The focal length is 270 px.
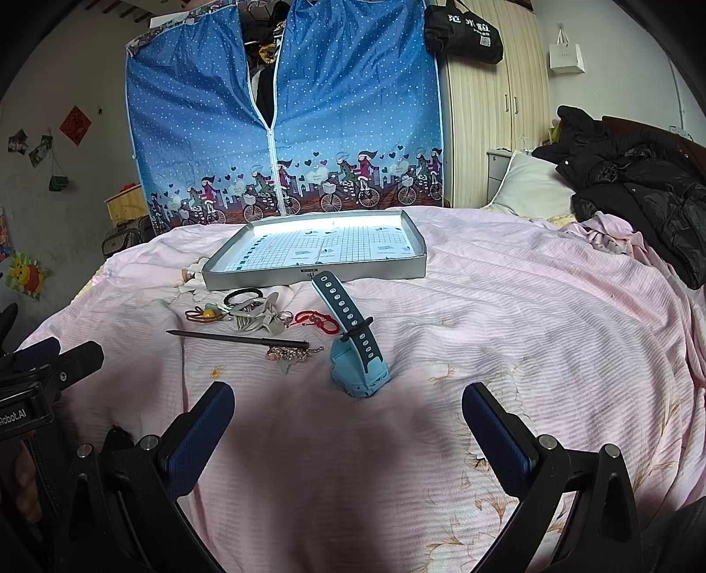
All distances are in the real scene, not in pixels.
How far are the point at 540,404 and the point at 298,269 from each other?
324mm

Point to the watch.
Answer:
(360,370)

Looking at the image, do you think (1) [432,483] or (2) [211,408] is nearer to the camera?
(2) [211,408]

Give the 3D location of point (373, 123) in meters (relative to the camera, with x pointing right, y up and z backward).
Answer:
(0.107, 0.777, -0.952)

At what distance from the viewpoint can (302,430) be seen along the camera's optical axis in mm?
186

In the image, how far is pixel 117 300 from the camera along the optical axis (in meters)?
0.359

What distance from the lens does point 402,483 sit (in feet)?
0.476

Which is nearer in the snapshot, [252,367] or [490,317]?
[252,367]

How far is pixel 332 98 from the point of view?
35.38 inches

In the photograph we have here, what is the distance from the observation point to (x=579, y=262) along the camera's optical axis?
0.307 meters

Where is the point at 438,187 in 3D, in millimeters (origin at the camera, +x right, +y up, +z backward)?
(441, 588, -1190)

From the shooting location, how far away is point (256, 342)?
0.263 metres

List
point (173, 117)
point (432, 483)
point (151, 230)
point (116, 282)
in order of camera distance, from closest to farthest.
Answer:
point (432, 483) → point (116, 282) → point (173, 117) → point (151, 230)

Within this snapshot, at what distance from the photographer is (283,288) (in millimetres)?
385

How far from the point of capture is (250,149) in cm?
98.1

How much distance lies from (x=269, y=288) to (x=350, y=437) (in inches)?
10.63

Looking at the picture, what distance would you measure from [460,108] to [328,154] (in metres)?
0.699

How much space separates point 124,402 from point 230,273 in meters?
0.239
